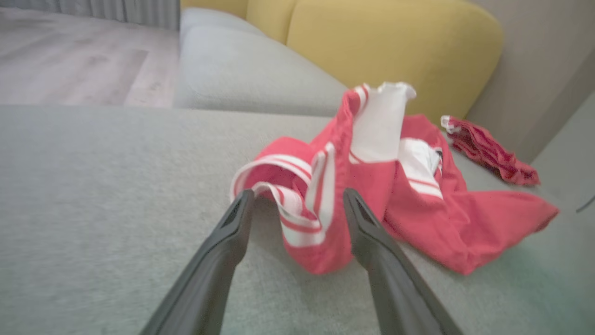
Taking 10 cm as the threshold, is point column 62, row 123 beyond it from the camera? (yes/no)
yes
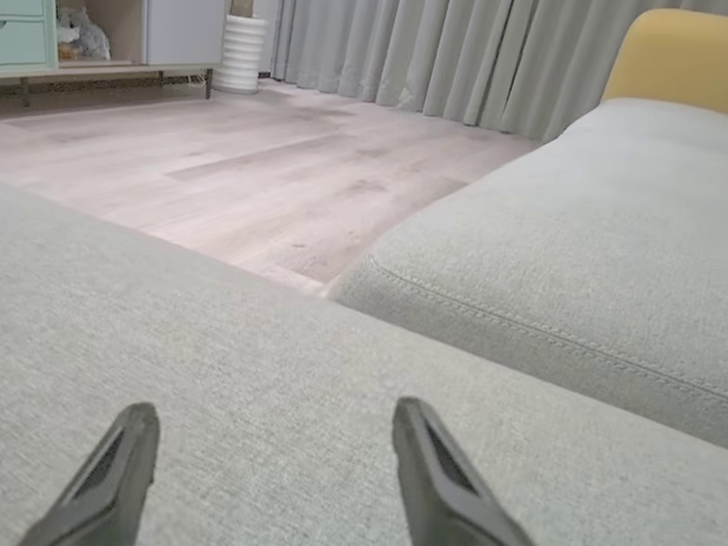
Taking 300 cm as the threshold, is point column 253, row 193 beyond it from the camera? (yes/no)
no
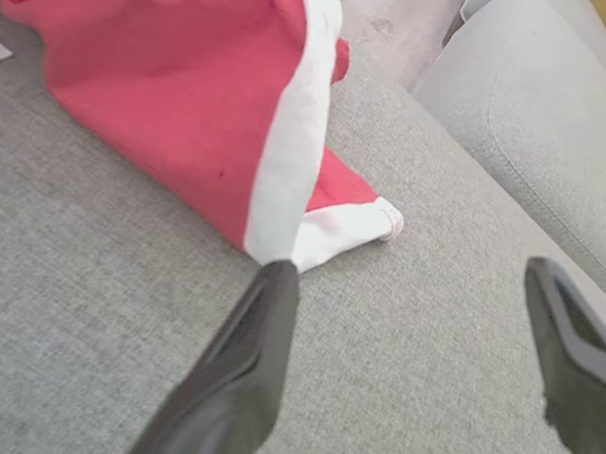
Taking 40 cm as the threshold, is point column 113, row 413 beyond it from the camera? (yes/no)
no
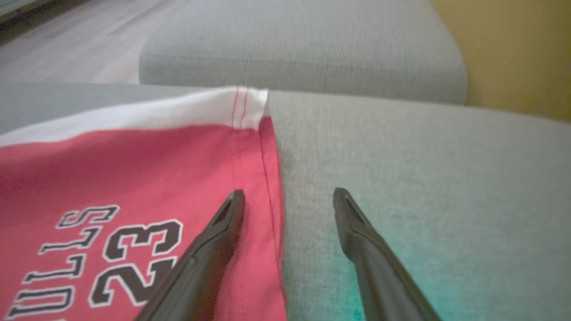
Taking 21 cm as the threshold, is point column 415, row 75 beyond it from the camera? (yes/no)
yes
